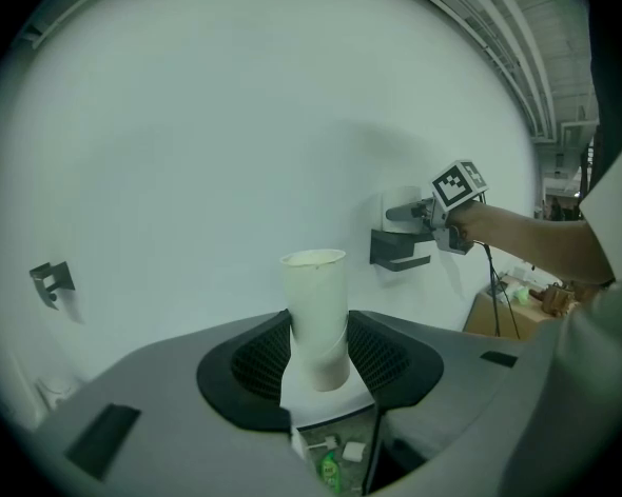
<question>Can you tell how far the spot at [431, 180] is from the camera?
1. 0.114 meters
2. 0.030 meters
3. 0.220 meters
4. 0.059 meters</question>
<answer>3. 0.220 meters</answer>
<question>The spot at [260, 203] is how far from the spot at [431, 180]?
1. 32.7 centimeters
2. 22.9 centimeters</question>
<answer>1. 32.7 centimeters</answer>
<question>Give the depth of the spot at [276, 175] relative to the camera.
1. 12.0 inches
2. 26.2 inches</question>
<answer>1. 12.0 inches</answer>
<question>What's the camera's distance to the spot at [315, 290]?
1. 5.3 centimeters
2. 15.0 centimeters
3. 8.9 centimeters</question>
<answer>3. 8.9 centimeters</answer>
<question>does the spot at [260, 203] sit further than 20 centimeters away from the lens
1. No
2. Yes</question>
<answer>2. Yes</answer>
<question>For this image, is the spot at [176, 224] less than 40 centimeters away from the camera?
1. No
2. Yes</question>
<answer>2. Yes</answer>
